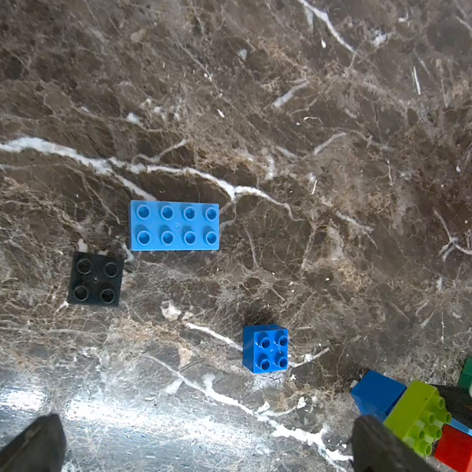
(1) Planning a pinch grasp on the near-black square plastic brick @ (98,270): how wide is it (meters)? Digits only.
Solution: 0.031
